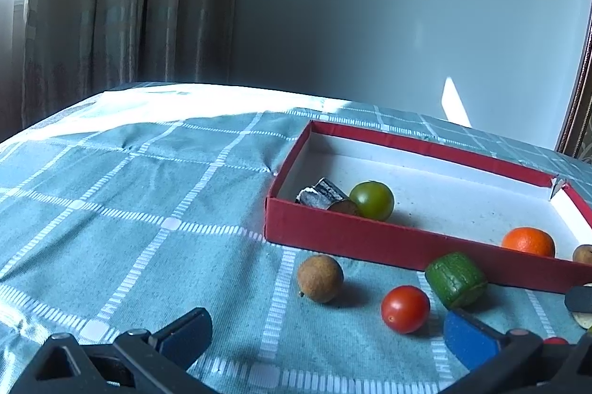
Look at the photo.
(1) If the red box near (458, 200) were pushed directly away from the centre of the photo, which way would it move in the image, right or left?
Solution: right
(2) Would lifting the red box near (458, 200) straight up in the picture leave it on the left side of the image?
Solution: no
